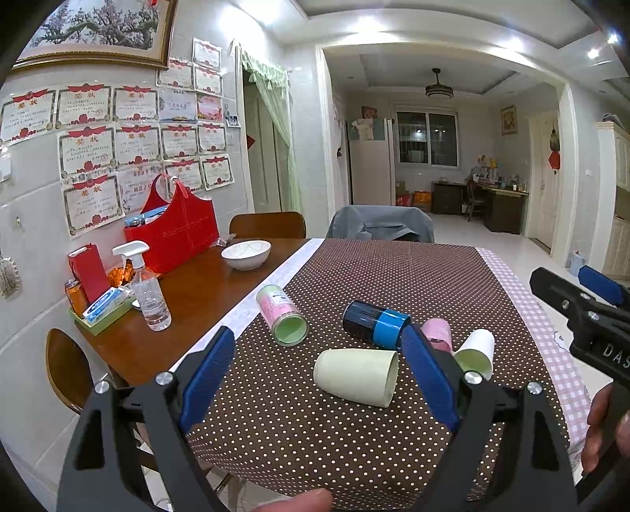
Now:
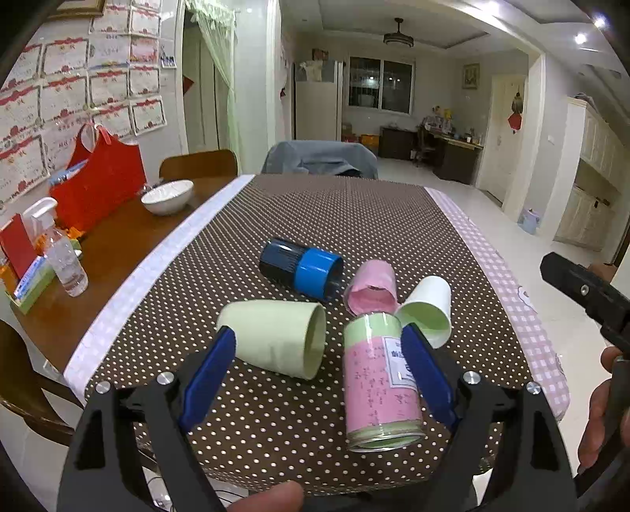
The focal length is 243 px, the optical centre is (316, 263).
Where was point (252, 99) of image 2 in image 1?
[311, 159]
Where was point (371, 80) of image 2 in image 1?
[418, 133]
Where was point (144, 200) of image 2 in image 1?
[224, 254]
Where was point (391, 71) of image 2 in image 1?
[436, 123]
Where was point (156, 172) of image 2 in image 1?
[226, 227]
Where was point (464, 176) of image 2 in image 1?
[513, 226]
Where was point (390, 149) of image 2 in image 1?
[442, 204]
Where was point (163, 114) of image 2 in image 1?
[231, 172]
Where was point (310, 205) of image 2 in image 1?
[378, 270]
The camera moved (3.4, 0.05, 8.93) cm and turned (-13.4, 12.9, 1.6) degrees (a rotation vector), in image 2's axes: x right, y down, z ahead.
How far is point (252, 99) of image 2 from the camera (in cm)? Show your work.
In image 1: (311, 159)
Lens distortion: too large to triangulate
Depth ≈ 189.3 cm
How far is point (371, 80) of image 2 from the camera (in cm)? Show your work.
In image 1: (418, 133)
Lens distortion: too large to triangulate
Depth ≈ 379.7 cm
